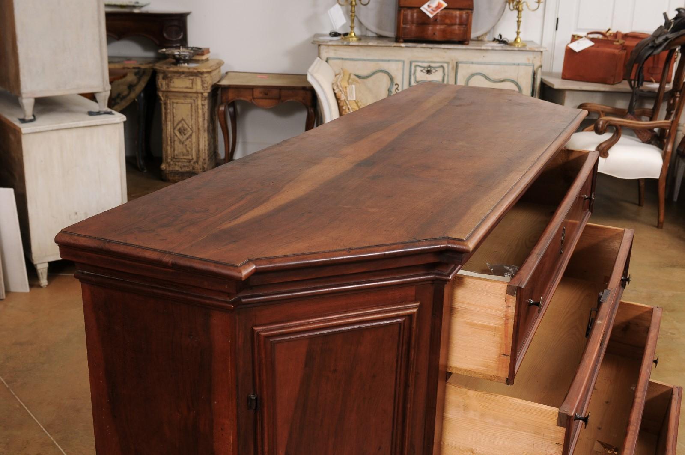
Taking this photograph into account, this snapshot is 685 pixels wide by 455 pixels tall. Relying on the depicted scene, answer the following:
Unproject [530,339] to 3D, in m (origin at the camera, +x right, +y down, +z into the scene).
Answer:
(0.46, 0.27, 1.68)

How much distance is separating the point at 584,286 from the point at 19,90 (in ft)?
8.59

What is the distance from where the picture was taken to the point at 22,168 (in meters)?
3.24

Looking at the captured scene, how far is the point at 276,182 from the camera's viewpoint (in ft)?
5.20

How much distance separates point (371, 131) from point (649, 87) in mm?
3453

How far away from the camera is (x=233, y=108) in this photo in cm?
554

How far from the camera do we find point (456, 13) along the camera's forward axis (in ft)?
15.9

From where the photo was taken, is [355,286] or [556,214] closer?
[355,286]

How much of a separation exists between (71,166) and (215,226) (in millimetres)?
2386

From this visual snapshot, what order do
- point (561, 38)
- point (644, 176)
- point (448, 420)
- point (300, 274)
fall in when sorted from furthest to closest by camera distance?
1. point (561, 38)
2. point (644, 176)
3. point (448, 420)
4. point (300, 274)

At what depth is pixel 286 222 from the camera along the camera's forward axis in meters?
1.33

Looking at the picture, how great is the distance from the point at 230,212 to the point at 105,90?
2.42 meters

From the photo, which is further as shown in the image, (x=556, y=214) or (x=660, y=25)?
(x=660, y=25)

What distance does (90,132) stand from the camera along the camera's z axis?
342cm

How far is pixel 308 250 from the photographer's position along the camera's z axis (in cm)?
119

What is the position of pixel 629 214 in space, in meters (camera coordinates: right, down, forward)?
(1.97, -0.09, 4.72)

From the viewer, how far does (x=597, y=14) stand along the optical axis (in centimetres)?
524

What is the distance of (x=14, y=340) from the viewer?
2.94m

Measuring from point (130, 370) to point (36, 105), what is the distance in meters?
2.71

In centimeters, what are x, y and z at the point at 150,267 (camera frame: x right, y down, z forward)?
(-33, 7, 117)

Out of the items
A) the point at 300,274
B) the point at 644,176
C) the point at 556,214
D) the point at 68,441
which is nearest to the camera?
the point at 300,274

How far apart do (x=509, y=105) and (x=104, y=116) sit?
2037 millimetres

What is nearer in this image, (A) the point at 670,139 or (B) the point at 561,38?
(A) the point at 670,139
